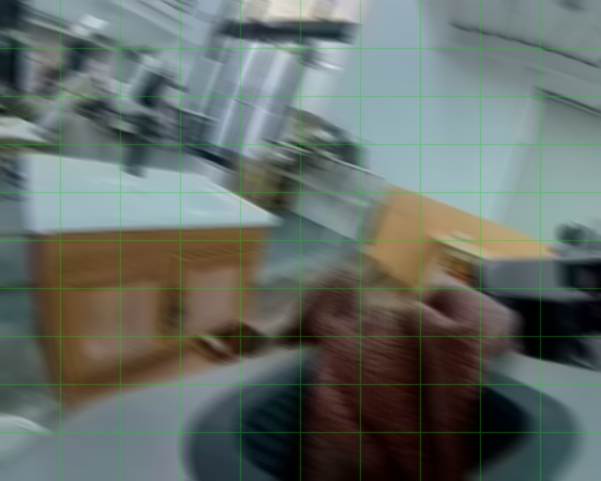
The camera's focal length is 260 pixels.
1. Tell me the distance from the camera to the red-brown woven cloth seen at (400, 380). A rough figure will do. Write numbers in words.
Eight centimetres
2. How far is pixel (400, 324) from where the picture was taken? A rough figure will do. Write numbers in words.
Nine centimetres
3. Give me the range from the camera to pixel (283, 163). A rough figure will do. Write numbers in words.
Two hundred ninety-seven centimetres
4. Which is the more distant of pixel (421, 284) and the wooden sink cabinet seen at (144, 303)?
Pixel (421, 284)
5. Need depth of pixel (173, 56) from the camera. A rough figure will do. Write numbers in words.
Four hundred sixty-five centimetres
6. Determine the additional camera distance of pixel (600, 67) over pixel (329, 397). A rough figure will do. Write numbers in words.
One hundred seven centimetres
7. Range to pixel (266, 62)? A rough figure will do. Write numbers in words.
Three hundred ninety-seven centimetres
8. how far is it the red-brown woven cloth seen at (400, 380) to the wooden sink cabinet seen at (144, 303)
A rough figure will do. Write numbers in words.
Sixty-seven centimetres
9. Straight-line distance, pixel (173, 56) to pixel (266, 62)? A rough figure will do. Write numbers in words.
Two hundred twenty-five centimetres
